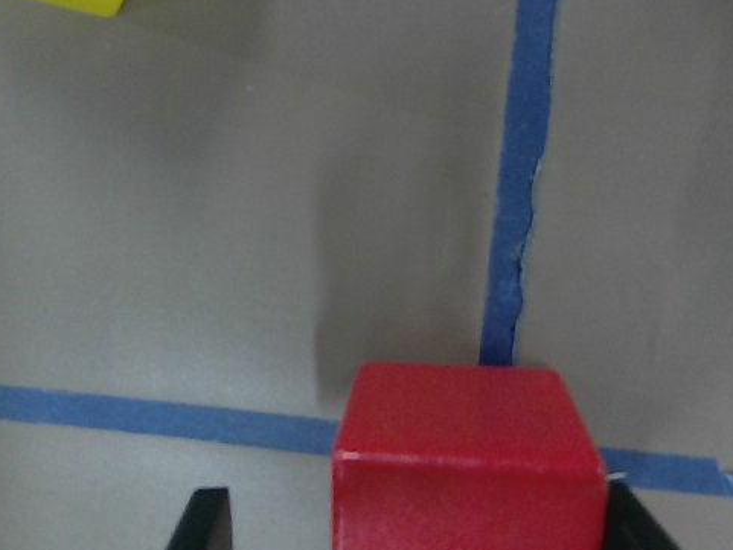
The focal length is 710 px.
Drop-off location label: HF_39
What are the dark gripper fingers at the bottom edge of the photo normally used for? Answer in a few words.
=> Grasping and holding objects
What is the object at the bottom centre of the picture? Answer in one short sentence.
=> It is a red block.
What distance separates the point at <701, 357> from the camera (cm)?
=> 17.0
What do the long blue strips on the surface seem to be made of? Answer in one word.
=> Tape
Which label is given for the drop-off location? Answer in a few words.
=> HF_39
